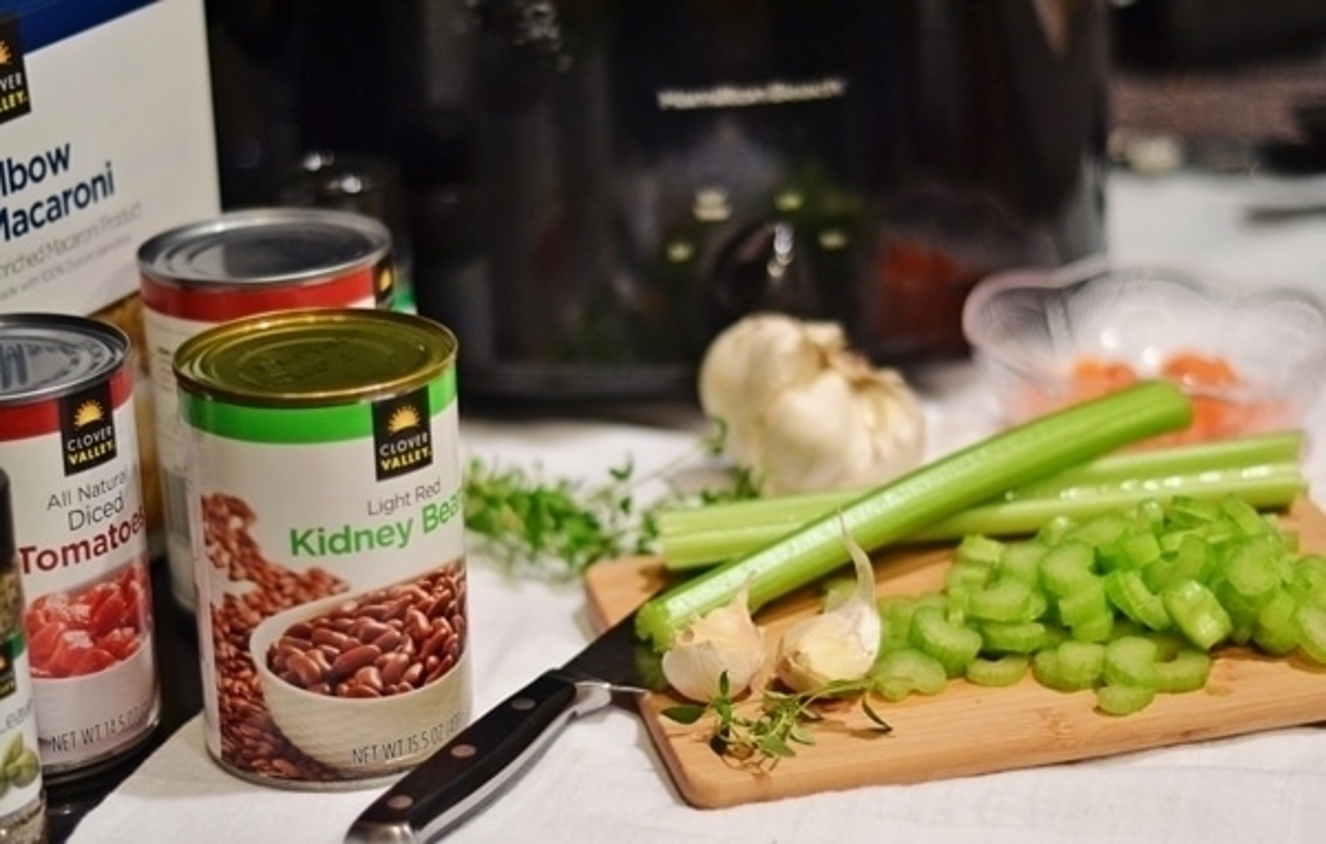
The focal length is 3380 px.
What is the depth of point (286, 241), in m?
0.984
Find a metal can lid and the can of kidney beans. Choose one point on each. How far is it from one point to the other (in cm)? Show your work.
Metal can lid: at (314, 356), depth ≈ 88.7 cm
Can of kidney beans: at (325, 544), depth ≈ 86.2 cm
Offset in the image plane ≈ 4.9 cm
Depth offset = 88.7 - 86.2 = 2.5 cm
Straight-line distance = sqrt(offset in the image plane^2 + depth offset^2) = sqrt(4.9^2 + 2.5^2) = 5.5 cm
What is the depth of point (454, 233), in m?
1.075
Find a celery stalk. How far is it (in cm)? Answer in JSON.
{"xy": [982, 520], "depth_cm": 100.4}
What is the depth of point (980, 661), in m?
0.928
